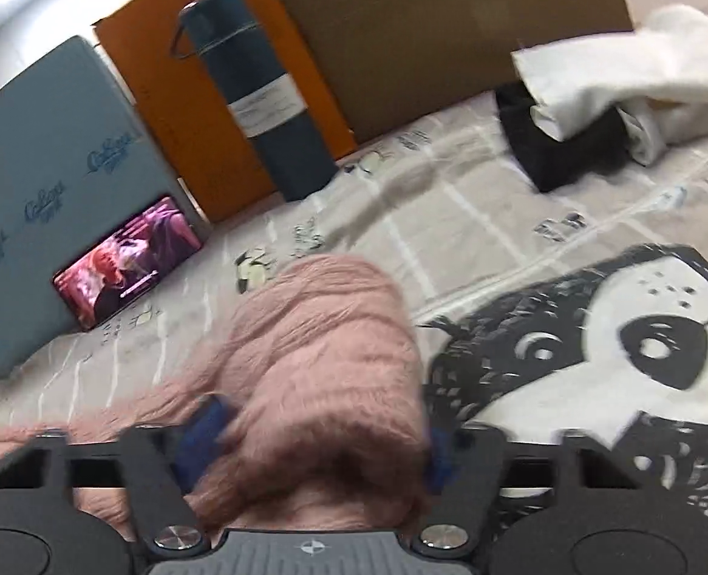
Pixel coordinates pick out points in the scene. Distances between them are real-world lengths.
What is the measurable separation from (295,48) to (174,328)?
1.079 feet

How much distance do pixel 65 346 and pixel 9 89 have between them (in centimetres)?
28.4

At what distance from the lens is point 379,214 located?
0.979 ft

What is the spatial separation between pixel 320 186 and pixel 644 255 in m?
0.329

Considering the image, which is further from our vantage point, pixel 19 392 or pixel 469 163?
pixel 19 392

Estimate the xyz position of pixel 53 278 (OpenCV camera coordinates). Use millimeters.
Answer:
(-320, -11, 409)

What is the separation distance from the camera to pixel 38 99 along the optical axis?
1.156 ft

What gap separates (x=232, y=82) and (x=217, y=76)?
18mm

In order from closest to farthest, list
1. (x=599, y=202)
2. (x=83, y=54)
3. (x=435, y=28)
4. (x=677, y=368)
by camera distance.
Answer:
1. (x=677, y=368)
2. (x=599, y=202)
3. (x=83, y=54)
4. (x=435, y=28)

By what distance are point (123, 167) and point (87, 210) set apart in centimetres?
6.1

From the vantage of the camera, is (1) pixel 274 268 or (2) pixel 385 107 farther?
(2) pixel 385 107

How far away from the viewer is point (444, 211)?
27.3 cm

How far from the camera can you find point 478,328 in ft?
0.601

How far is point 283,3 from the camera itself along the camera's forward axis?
1.386 ft

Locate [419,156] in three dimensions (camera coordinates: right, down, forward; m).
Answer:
(0.048, -0.094, 0.315)

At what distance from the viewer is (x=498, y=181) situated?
274mm

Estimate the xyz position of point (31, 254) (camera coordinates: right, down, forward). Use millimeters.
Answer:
(-343, -37, 395)

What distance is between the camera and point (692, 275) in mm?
140

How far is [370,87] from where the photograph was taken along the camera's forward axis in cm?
48.1

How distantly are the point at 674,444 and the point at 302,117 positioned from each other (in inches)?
15.90

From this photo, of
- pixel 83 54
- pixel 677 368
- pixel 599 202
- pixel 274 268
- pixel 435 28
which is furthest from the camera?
pixel 435 28

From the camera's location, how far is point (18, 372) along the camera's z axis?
0.406 metres

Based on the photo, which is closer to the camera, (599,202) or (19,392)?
(599,202)
